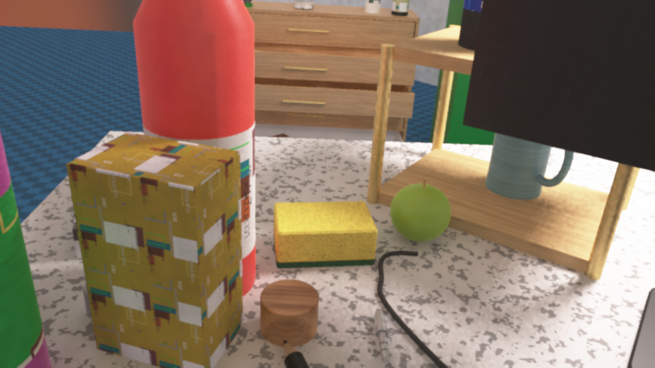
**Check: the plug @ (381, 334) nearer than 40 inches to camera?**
yes

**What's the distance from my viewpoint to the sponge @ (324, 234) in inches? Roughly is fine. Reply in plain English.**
From the look of it, the sponge @ (324, 234) is 20 inches from the camera.

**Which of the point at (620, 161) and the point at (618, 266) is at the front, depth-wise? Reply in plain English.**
When the point at (620, 161) and the point at (618, 266) are compared by distance to the camera, the closer is the point at (620, 161).

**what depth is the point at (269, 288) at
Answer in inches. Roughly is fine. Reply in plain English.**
The point at (269, 288) is at a depth of 18 inches.

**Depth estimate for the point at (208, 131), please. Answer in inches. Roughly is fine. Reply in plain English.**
The estimated depth of the point at (208, 131) from the camera is 16 inches.

